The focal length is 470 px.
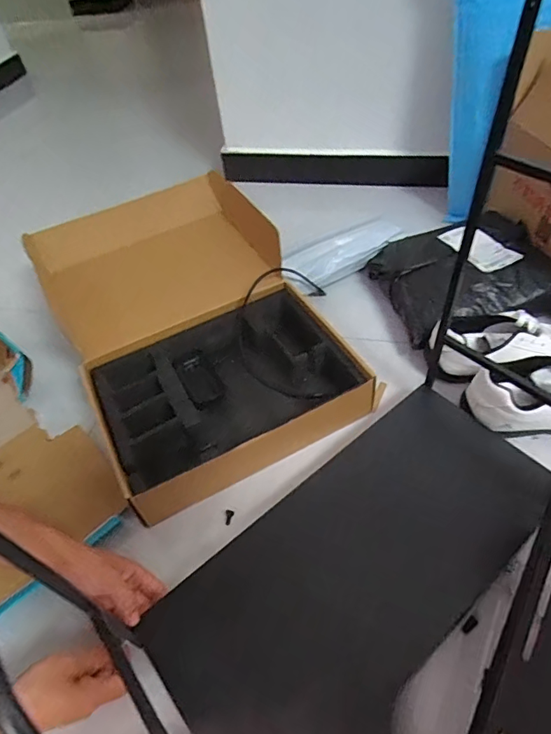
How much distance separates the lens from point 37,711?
40.7 centimetres

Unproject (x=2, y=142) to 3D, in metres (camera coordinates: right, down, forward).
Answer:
(-0.838, -0.690, 1.459)

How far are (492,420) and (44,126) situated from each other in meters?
1.525

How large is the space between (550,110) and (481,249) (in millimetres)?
218

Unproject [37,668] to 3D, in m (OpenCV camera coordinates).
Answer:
(-0.213, 0.270, 0.425)

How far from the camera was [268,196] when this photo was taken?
1.179 metres

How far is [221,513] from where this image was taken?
0.625m

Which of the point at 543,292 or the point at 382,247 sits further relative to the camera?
the point at 382,247

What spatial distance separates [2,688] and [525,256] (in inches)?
33.72

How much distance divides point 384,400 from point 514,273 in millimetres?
303

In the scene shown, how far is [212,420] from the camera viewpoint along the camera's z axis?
69.7cm

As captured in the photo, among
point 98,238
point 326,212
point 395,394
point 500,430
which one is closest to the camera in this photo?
point 500,430

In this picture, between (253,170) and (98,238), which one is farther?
(253,170)

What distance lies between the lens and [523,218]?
826mm

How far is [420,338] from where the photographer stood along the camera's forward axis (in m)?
0.745

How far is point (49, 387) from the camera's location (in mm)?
798

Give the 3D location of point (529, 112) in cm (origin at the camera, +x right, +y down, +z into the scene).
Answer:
(39.3, -39.4, 73.5)

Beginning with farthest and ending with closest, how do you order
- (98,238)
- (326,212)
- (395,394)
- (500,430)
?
(326,212) > (98,238) > (395,394) > (500,430)

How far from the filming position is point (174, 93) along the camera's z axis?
163.4cm

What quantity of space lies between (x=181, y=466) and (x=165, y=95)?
1.505 m

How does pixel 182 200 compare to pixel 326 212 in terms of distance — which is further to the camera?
pixel 326 212

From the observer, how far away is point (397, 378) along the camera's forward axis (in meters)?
0.745

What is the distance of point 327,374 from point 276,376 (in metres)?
0.086
